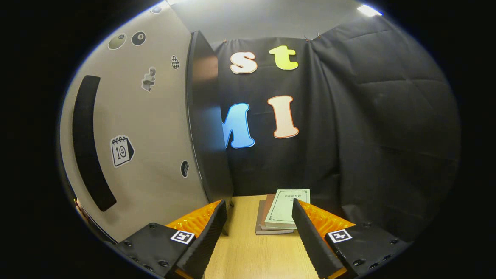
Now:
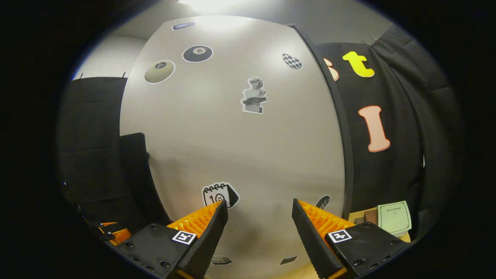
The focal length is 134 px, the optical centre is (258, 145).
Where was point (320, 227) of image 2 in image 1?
on the gripper
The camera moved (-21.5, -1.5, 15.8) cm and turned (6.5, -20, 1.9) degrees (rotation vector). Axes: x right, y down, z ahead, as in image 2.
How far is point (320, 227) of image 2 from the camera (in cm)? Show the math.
Same point in image 1: it moves with the camera, so can't triangulate
Depth ≈ 8.1 cm
